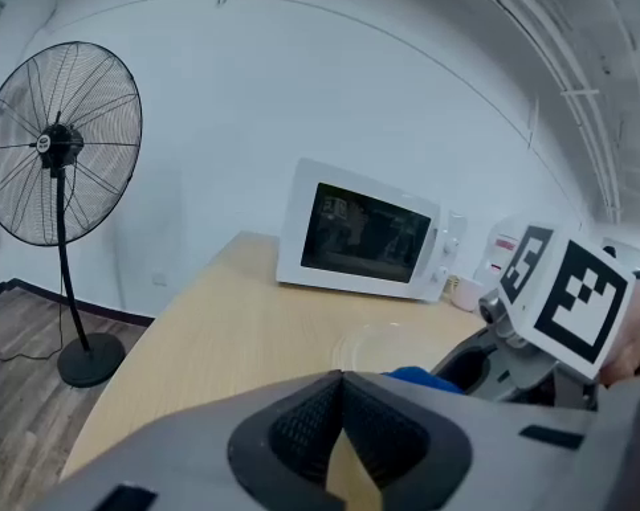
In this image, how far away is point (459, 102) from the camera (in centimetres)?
106.5

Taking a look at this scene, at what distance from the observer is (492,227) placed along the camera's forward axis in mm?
1355

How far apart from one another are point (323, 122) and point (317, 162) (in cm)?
85.0

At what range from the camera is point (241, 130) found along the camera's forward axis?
93.6 cm

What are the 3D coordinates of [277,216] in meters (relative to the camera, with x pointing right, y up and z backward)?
(-0.230, 0.213, -1.079)

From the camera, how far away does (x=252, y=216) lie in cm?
105.5

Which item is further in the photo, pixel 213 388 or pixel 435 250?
pixel 435 250

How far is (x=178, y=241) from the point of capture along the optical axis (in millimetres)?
1011

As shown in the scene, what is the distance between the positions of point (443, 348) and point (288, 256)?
340 millimetres

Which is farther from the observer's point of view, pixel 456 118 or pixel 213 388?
pixel 456 118

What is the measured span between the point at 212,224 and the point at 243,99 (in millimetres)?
677

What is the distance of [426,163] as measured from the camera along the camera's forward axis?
1.141 meters

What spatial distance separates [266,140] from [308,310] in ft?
3.181

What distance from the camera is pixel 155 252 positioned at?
998 millimetres

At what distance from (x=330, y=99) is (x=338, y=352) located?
48.37 inches

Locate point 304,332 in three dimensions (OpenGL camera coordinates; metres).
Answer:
(-0.025, -0.113, -0.280)

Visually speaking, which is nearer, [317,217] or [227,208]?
[317,217]

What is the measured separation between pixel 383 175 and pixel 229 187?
859 mm

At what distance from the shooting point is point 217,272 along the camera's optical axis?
0.416m

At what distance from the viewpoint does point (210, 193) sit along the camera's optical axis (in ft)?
3.231

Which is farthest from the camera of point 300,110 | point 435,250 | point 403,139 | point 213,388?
point 403,139

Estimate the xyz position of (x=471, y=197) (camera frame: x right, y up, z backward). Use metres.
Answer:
(1.128, 0.462, -1.255)

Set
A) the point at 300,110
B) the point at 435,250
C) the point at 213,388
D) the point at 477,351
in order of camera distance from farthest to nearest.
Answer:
the point at 300,110 > the point at 435,250 > the point at 213,388 > the point at 477,351
